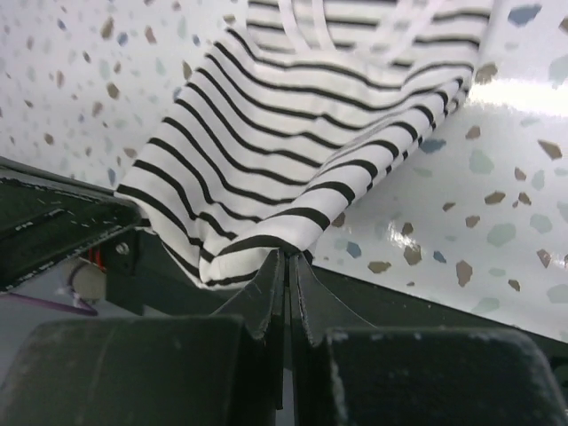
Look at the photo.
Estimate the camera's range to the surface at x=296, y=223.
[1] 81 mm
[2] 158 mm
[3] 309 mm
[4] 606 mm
2
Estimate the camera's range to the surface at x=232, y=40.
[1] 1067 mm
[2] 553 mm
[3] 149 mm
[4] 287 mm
4
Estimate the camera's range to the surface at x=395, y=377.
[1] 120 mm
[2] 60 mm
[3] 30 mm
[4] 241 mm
3
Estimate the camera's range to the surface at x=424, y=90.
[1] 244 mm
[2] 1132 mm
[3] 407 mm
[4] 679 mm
1
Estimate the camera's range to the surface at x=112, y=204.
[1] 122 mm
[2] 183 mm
2
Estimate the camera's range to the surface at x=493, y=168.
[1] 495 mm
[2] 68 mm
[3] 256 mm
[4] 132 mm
3
